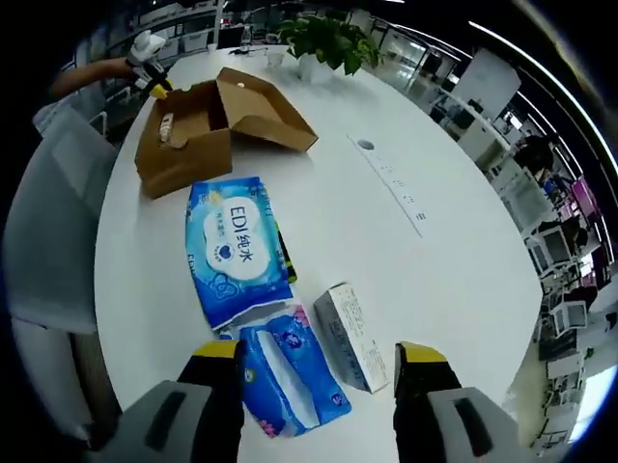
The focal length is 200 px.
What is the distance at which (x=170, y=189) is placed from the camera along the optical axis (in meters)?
0.260

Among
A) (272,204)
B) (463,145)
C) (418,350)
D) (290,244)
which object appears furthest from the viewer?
(463,145)

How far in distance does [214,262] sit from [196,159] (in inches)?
6.61

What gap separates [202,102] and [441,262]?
0.657 meters

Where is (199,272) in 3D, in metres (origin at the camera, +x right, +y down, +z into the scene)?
(-0.133, 0.027, 0.199)

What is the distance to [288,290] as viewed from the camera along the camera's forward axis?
21.7 cm

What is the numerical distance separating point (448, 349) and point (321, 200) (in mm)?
329

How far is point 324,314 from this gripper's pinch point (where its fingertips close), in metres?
0.094

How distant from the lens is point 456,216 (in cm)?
40.3

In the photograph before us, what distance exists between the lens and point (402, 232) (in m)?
0.333

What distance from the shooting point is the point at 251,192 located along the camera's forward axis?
0.256 meters

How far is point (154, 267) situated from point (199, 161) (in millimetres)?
169

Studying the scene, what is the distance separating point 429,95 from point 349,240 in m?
4.780

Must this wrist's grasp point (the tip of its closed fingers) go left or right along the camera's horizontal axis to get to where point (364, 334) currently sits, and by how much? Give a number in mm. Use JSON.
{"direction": "right", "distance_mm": 33}

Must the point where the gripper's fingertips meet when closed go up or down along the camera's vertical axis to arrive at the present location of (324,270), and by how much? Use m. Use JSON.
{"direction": "up", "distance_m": 0.025}

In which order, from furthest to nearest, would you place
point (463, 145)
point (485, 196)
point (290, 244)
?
point (463, 145) → point (485, 196) → point (290, 244)

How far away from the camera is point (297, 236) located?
28.4 centimetres

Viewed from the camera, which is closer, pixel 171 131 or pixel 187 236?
pixel 187 236

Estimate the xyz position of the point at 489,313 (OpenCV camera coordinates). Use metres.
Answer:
(0.366, 0.140, 0.307)

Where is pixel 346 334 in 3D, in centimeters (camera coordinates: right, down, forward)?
(2.6, 8.2, 18.0)

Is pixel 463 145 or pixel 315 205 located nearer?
pixel 315 205

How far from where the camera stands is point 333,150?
390mm

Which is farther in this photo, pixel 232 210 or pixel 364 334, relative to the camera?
pixel 232 210

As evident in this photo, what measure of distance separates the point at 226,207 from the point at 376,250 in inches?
8.75

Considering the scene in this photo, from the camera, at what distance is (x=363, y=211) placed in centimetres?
33.2

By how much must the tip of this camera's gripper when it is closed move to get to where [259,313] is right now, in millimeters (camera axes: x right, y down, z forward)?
(-70, 9, 62)

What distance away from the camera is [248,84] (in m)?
0.382
